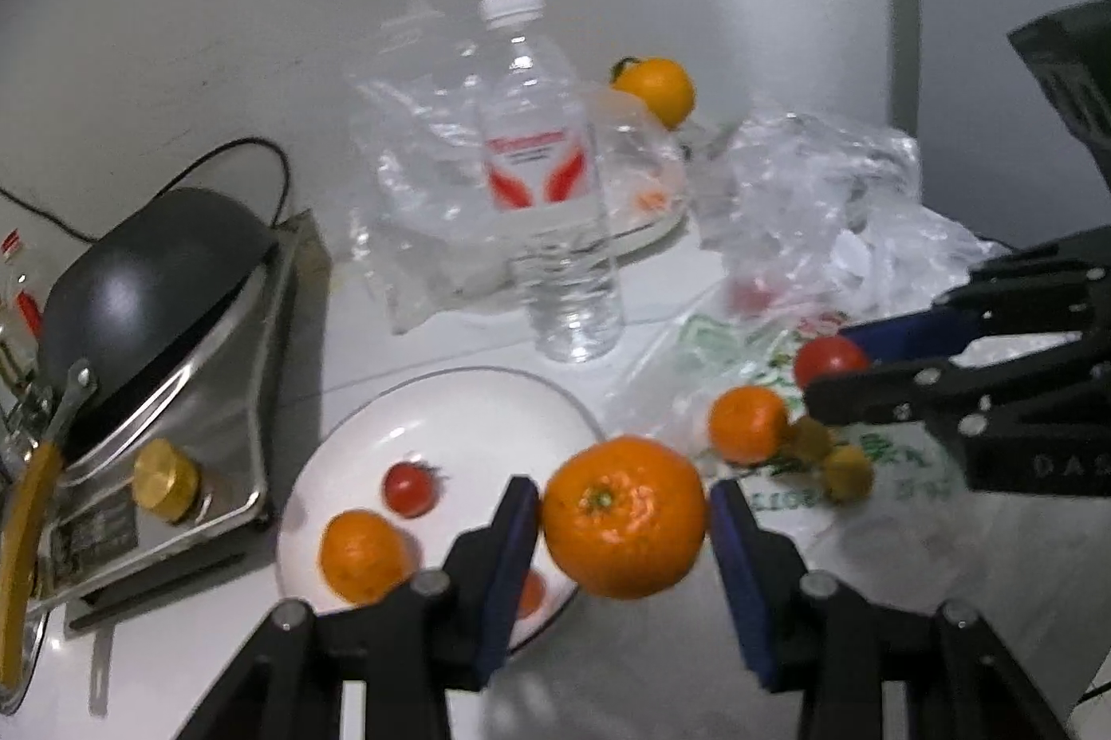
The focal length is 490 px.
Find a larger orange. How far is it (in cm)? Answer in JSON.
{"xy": [625, 508], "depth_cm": 10.8}
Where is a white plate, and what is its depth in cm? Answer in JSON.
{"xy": [484, 425], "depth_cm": 26.2}
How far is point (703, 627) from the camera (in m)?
0.178
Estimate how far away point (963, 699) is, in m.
0.044
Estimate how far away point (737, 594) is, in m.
0.088
